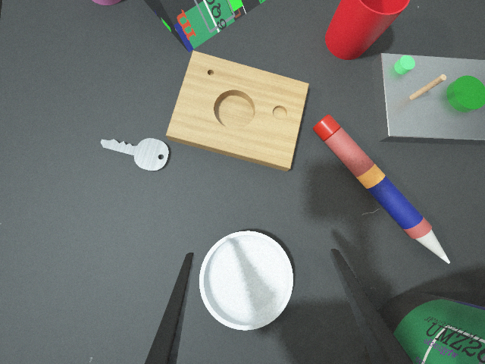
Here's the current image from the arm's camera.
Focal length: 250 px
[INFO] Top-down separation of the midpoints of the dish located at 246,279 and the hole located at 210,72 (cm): 14.8 cm
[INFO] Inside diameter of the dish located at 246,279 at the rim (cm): 5.6 cm
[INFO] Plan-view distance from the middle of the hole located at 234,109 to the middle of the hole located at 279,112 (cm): 3.3 cm
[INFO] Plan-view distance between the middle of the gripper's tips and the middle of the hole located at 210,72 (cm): 12.7 cm
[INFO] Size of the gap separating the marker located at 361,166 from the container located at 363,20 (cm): 5.6 cm
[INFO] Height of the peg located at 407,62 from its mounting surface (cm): 0.7 cm
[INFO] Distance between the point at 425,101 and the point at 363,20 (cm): 8.1 cm
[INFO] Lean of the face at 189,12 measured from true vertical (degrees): 49°
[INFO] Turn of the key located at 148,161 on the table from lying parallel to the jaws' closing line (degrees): 16°
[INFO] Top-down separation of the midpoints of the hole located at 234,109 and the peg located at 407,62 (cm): 13.8 cm
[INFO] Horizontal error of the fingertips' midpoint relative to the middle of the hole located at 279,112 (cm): 9.7 cm
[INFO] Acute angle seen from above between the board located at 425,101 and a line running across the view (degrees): 0°
